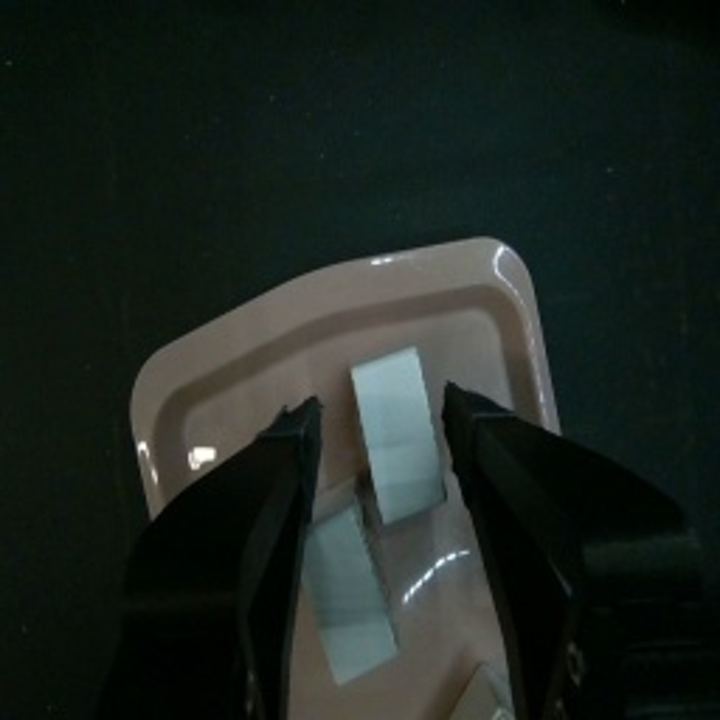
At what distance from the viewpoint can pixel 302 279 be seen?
167 millimetres

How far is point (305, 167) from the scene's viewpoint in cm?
17.8

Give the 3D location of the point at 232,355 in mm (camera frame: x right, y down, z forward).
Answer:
(-49, -1, 166)

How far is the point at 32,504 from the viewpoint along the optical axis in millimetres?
174

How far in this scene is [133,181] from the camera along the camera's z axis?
0.176 m

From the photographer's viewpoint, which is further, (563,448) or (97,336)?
(97,336)

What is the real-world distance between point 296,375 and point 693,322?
0.163 m

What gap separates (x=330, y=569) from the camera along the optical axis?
134 mm

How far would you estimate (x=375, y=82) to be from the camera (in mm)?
178

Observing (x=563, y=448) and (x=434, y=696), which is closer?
(x=563, y=448)

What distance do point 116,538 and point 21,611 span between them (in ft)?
0.141

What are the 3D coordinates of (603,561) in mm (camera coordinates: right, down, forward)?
(39, 25, 71)

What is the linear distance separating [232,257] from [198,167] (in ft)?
0.100

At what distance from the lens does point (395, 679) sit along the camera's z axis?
174 mm

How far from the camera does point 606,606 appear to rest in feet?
0.233

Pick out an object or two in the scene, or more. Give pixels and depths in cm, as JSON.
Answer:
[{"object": "pink tray", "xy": [251, 352], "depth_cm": 16.7}]

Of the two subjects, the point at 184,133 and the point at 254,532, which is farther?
the point at 184,133

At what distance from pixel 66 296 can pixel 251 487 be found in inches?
5.26
